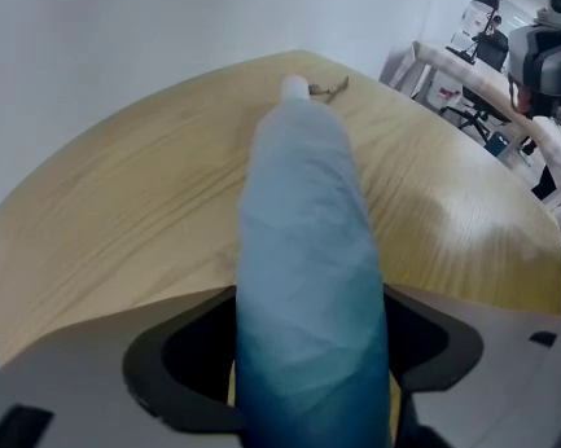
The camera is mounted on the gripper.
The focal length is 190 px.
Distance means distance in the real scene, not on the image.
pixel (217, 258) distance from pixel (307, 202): 7.8 centimeters
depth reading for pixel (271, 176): 9.4 centimeters
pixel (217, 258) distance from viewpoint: 13.1 centimeters
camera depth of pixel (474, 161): 18.3 centimeters
